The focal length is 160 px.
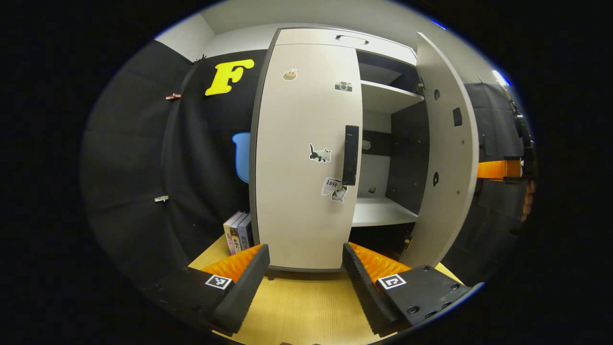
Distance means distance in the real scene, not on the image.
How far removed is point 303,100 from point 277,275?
71.0 cm

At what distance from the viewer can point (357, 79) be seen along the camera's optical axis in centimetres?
31.9

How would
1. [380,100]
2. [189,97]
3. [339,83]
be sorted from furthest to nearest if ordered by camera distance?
[189,97], [380,100], [339,83]

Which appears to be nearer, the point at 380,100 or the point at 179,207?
the point at 380,100

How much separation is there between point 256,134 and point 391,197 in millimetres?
602

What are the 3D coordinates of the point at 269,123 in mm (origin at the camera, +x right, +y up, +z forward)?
(-87, 139, 346)

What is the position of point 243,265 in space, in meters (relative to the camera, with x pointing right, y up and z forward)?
(-0.050, -0.083, 0.095)

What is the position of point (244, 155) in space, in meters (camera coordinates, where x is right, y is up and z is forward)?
(-0.325, 0.114, 0.767)

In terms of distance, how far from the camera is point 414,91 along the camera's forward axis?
36.1cm

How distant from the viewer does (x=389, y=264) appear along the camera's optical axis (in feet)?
0.285

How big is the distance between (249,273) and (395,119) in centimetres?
72.4

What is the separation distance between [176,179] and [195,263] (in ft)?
1.818

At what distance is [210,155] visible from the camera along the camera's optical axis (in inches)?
29.16

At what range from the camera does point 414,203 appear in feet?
1.428

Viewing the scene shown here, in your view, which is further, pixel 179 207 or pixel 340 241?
pixel 179 207

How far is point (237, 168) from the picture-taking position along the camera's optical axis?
77.3 cm

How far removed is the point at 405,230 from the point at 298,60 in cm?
72.4

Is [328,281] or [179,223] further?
[179,223]

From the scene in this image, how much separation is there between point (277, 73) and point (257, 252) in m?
0.442

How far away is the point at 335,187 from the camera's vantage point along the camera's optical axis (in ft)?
1.197

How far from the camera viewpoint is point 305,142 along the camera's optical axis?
0.350 metres

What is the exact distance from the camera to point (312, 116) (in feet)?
1.116

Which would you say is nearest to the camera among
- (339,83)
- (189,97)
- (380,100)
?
(339,83)
